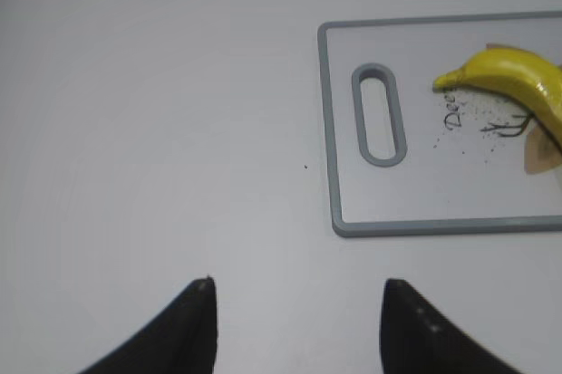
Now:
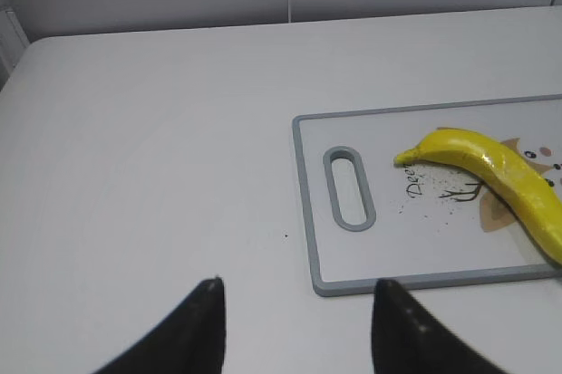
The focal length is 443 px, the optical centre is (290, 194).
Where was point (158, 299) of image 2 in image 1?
[169, 230]
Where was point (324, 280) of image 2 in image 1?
[345, 220]
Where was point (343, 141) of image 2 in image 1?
[376, 58]
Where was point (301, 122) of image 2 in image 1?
[328, 31]
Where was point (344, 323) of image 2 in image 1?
[364, 267]
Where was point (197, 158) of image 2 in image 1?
[209, 72]
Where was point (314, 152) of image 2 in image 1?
[342, 70]
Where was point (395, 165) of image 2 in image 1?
[434, 89]
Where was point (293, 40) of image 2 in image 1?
out of view
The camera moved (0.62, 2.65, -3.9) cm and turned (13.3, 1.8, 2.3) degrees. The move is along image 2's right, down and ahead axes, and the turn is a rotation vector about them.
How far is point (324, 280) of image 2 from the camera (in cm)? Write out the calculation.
Match in image 1: (345, 220)
Lens distortion: small
Without the rotation = (345, 220) rotated by (-13.3, -1.8, -2.3) degrees = (336, 324)
Shift in y = 324 - 280 = 44 px
Pixels from centre = 324 - 194 = 130 px
Depth = (focal length * move down - pixels from centre * move ahead) / shift = (443 * 2.65 - 130 * (-3.9)) / 44 = (1173.95 - (-507)) / 44 = 1680.95 / 44 = 38.2 cm
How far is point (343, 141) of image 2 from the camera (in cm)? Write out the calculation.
Match in image 1: (376, 58)
Lens distortion: small
Without the rotation = (376, 58) rotated by (-13.3, -1.8, -2.3) degrees = (355, 162)
Shift in y = 162 - 141 = 21 px
Pixels from centre = 162 - 194 = -32 px
Depth = (focal length * move down - pixels from centre * move ahead) / shift = (443 * 2.65 - (-32) * (-3.9)) / 21 = (1173.95 - 124.8) / 21 = 1049.15 / 21 = 50.0 cm
